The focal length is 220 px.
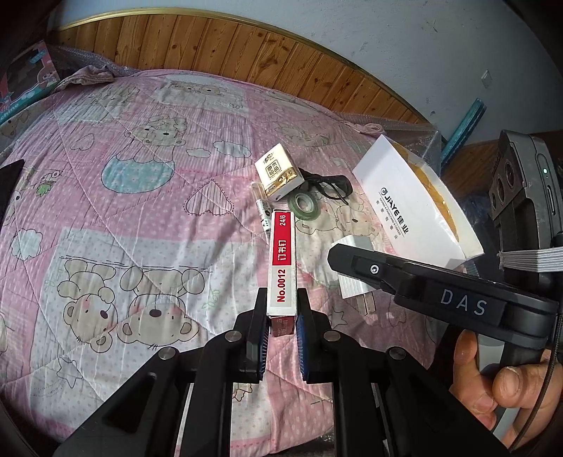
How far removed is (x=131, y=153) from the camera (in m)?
0.250

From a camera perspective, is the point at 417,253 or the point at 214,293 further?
the point at 417,253

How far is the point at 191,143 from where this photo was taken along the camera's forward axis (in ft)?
1.021

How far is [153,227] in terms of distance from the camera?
211mm

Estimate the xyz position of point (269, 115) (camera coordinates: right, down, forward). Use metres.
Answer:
(-0.031, -0.309, 0.480)

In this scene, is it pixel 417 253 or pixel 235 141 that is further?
pixel 235 141

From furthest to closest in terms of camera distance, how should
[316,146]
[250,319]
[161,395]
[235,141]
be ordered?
[316,146] → [235,141] → [250,319] → [161,395]

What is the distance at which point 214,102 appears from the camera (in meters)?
0.424

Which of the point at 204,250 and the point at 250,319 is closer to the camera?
the point at 250,319

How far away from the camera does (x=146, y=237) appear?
20.1cm

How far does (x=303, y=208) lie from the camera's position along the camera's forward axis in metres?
0.325

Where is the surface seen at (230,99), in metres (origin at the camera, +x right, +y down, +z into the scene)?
(-0.131, -0.358, 0.464)

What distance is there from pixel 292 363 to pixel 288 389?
0.028 meters

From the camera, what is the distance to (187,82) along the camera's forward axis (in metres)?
0.448

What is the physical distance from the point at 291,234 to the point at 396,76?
86.1 cm

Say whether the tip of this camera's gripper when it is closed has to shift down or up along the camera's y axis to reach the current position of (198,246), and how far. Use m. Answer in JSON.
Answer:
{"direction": "up", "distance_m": 0.026}

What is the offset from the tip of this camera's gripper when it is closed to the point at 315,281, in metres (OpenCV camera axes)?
(0.041, 0.017, 0.128)

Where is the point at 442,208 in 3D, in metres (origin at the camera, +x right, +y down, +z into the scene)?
(0.419, -0.077, 0.448)

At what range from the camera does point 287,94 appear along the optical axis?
60.4 cm

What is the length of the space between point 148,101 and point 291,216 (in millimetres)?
462

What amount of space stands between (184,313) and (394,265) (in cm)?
17.6

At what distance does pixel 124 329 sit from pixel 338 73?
2.700 feet

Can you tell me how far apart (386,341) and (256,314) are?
0.797ft

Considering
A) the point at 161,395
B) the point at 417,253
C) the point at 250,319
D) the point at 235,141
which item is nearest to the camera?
the point at 161,395

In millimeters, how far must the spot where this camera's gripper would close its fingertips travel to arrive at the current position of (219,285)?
100

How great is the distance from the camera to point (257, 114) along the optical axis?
46.0 cm

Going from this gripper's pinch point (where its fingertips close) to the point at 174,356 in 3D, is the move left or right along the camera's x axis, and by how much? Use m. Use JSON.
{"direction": "left", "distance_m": 0.038}
